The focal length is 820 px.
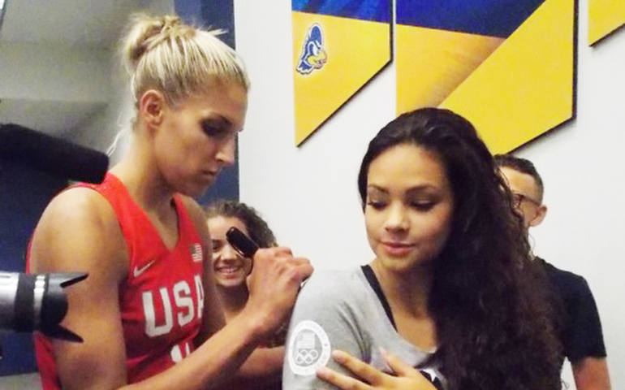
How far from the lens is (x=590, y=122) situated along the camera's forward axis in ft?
5.84

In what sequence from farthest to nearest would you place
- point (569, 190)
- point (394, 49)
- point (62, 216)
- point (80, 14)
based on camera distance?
1. point (80, 14)
2. point (394, 49)
3. point (569, 190)
4. point (62, 216)

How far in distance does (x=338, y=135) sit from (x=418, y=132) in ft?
5.16

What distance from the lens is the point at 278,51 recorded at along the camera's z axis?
3092mm

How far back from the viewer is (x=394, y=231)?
3.42 feet

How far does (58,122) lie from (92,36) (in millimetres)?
931

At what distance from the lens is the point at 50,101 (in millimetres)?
5105

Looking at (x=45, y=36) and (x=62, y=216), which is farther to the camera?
(x=45, y=36)

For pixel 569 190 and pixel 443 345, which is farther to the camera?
pixel 569 190

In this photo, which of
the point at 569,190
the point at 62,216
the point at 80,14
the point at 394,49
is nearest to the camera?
the point at 62,216

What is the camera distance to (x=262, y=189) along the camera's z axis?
3.21m

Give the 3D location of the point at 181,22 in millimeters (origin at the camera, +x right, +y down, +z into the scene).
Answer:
(-205, -269, 1273)

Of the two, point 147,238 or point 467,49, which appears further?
point 467,49

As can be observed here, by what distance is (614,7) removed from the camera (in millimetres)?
1713

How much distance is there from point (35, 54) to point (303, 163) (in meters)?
2.76

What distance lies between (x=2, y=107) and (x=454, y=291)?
14.5 ft

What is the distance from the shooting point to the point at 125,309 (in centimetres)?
107

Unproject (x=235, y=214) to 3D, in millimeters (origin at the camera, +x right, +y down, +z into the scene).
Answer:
(-192, 48, 2037)

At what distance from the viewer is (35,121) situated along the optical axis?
5.41 metres

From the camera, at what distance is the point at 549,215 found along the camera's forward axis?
190cm

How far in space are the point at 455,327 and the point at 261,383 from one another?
1.22ft

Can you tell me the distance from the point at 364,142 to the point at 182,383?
1.58m

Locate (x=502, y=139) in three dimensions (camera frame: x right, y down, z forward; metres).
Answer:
(0.47, -0.14, 2.01)
